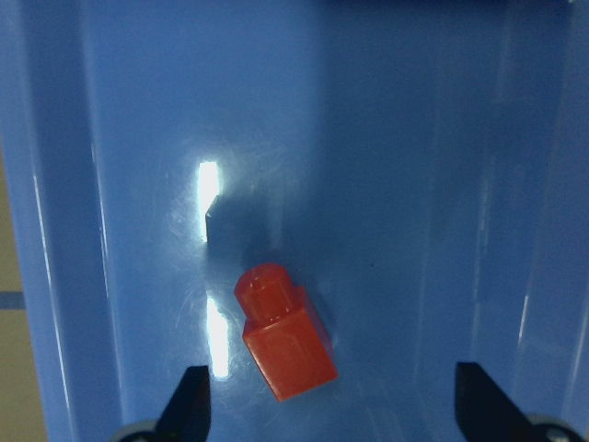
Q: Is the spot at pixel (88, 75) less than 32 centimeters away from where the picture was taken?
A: yep
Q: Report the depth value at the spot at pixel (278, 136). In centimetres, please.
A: 20.1
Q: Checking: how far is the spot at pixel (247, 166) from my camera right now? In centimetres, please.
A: 20.5
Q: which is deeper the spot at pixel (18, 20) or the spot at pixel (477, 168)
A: spot at pixel (477, 168)
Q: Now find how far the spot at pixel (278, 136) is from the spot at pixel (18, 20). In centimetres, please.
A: 11.1
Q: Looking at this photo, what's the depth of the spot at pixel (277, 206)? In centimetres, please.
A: 21.1
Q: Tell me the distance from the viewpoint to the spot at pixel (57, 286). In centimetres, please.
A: 19.5
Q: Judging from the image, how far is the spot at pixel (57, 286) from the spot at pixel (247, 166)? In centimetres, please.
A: 10.2
